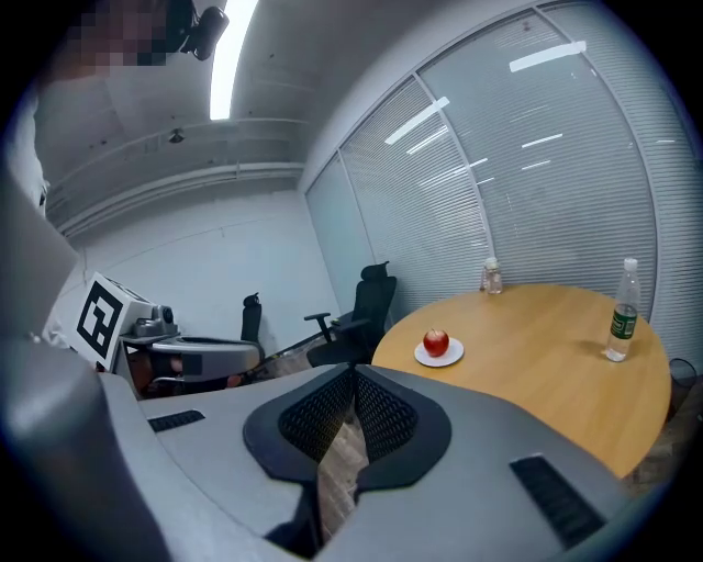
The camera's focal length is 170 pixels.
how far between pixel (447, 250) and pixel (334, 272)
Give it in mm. 1523 millimetres
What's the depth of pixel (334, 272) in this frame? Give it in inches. Approximately 89.4 inches.
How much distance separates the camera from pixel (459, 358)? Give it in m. I'd estimate 0.395 metres.
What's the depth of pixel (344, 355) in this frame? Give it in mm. Depth: 1103 millimetres.
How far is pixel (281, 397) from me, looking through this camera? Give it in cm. It's 6.2 centimetres away.
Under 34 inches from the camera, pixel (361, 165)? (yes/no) No.
